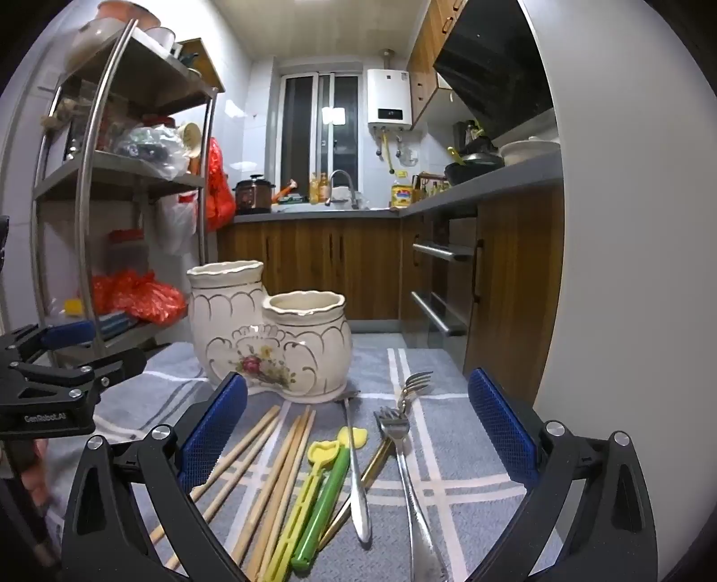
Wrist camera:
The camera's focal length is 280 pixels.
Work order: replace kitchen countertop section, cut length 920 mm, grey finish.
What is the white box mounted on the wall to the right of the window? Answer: It looks like a wall-mounted water heater.
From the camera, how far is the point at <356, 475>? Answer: 6.3 in.
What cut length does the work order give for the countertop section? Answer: The work order gives a cut length of 920 mm.
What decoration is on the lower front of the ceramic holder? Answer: A painted bunch of flowers
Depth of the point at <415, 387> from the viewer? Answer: 10.8 in.
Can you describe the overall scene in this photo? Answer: A gripper with blue pads reaches over a cloth-covered table holding chopsticks, forks and other utensils beside a cream ceramic holder. Behind it is a kitchen with wooden cabinets, a grey countertop and a window. A metal shelf unit full of bags and containers stands on the left.
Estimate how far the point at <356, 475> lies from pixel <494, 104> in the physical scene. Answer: 60.2 in.
